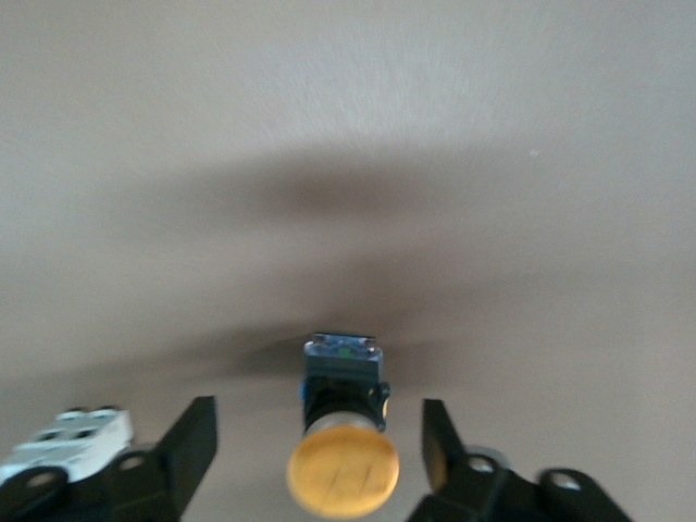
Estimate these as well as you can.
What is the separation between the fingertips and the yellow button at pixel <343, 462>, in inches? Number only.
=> 1.1
